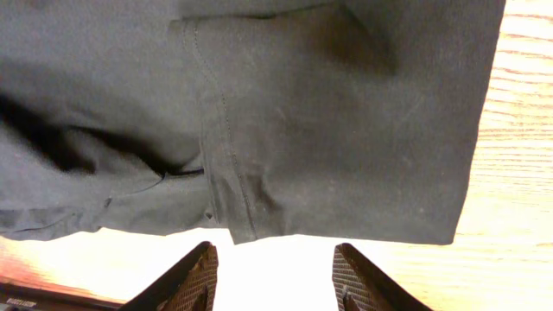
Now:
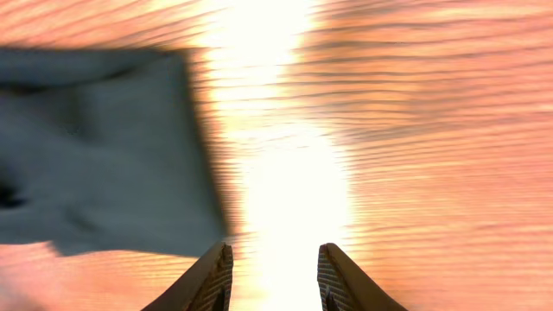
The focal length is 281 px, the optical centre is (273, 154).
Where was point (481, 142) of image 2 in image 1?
out of view
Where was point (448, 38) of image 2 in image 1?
out of view
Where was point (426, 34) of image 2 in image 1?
out of view
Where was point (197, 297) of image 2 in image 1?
on the gripper
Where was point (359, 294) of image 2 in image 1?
on the gripper
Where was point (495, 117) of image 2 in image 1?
out of view
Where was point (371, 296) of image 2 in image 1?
on the gripper
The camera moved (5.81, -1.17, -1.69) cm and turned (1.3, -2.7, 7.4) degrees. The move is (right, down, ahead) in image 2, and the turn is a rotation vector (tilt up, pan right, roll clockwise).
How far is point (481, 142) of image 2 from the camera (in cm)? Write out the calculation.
In image 1: out of view, so can't triangulate
Depth ≈ 18.3 cm
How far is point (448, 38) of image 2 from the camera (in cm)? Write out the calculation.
In image 1: out of view, so can't triangulate
Depth ≈ 15.5 cm
